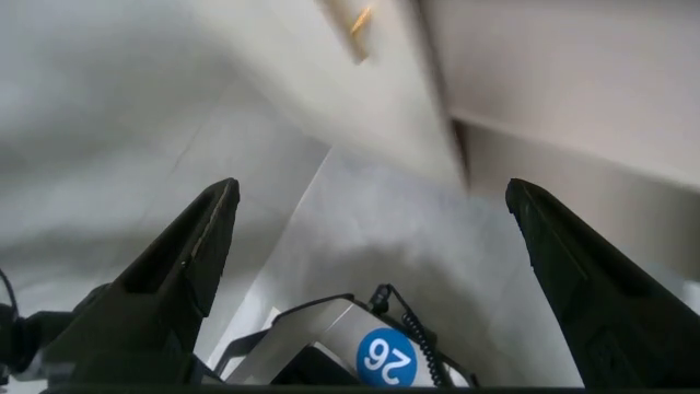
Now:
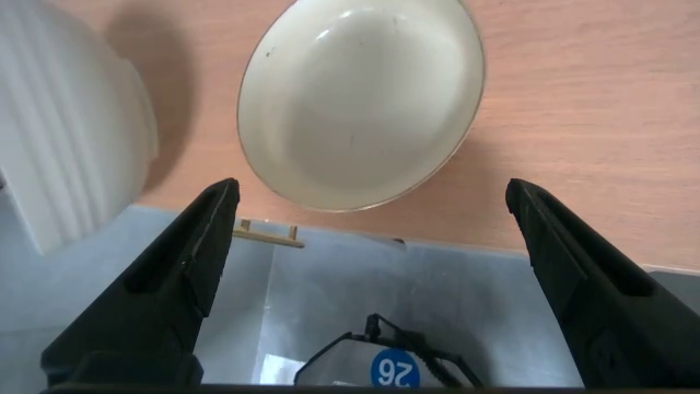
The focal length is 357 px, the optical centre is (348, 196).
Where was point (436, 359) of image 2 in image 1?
[444, 365]
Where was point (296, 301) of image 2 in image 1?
[312, 247]
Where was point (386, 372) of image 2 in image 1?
[376, 355]
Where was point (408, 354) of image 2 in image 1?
[411, 344]
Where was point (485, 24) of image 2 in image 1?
out of view
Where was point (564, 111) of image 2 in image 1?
out of view
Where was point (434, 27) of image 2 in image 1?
out of view
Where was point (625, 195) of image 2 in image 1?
out of view
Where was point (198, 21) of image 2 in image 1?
out of view
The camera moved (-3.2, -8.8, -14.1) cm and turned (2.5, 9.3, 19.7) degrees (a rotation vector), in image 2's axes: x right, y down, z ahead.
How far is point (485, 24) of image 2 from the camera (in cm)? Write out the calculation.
In image 1: out of view, so can't triangulate
Estimated depth ≈ 20.0 cm
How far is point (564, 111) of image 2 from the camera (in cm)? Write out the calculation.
In image 1: out of view, so can't triangulate
Estimated depth ≈ 18.0 cm
